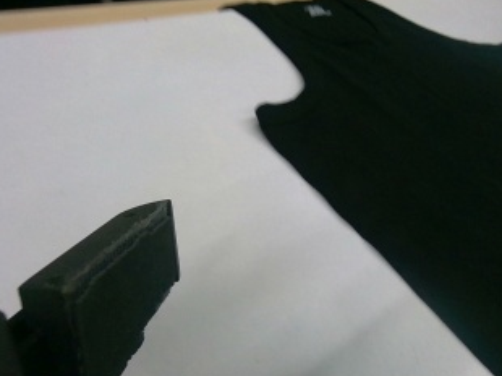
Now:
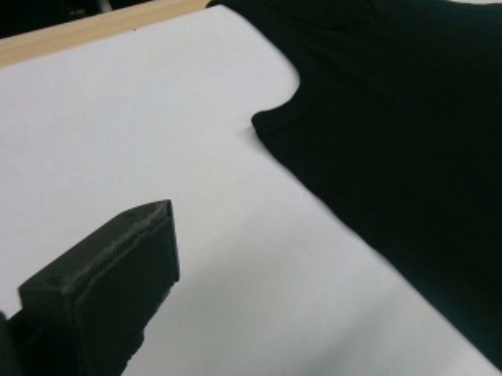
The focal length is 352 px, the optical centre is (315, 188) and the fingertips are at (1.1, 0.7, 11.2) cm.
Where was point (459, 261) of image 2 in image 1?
[453, 263]
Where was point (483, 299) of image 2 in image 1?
[477, 300]
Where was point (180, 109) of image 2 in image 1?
[184, 94]
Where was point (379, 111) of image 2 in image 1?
[379, 119]
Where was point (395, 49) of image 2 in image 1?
[396, 69]
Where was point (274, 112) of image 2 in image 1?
[277, 108]
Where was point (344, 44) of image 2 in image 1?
[348, 58]
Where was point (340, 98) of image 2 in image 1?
[343, 103]
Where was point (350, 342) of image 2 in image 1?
[347, 344]
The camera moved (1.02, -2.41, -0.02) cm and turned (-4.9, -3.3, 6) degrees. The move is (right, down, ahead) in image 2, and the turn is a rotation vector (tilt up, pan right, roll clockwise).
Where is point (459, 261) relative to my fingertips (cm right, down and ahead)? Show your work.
Same point in image 1: (453, 263)
Lens distortion: small
Without the rotation = (453, 263) rotated by (4.9, 3.3, -6) degrees = (481, 218)
Parallax in y = 218 − 261 = -43 px
Pixels from centre = 218 − 188 = 30 px
Depth = (focal length × move down − pixels from centre × move ahead) / parallax = (352 × (-2.41) − 30 × (-0.02)) / (-43) = (-848.32 − (-0.6)) / (-43) = -847.72 / (-43) = 19.7 cm
Right of the camera = (x − centre x) × depth / focal length = (459 − 315) × 19.7 / 352 = 8.1 cm
Down from the camera = (y − centre y) × depth / focal length = (261 − 188) × 19.7 / 352 = 4.1 cm
From the fingertips = (right, down, depth) − fingertips = (8.1, 4.1, 19.7) − (1.1, 0.7, 11.2) = (7.0, 3.4, 8.5) cm
Between the fingers? no
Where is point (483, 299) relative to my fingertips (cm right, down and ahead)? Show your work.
Same point in image 1: (477, 300)
Lens distortion: small
Without the rotation = (477, 300) rotated by (4.9, 3.3, -6) degrees = (508, 252)
Parallax in y = 252 − 299 = -47 px
Pixels from centre = 252 − 188 = 64 px
Depth = (focal length × move down − pixels from centre × move ahead) / parallax = (352 × (-2.41) − 64 × (-0.02)) / (-47) = (-848.32 − (-1.28)) / (-47) = -847.04 / (-47) = 18.0 cm
Right of the camera = (x − centre x) × depth / focal length = (483 − 315) × 18.0 / 352 = 8.6 cm
Down from the camera = (y − centre y) × depth / focal length = (299 − 188) × 18.0 / 352 = 5.7 cm
From the fingertips = (right, down, depth) − fingertips = (8.6, 5.7, 18.0) − (1.1, 0.7, 11.2) = (7.5, 5.0, 6.8) cm
Between the fingers? no
